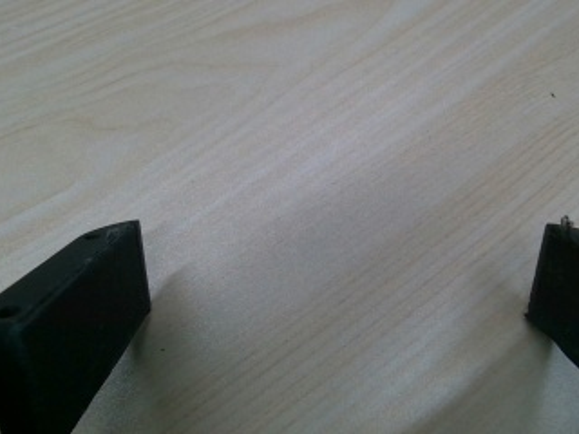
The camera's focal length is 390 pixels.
The camera sees pixel (x=246, y=407) at a depth of 9.0 centimeters.
Pixel (x=538, y=402) has a depth from the camera of 8.7 centimeters.
The depth at pixel (x=111, y=308) is 7.4 centimeters.
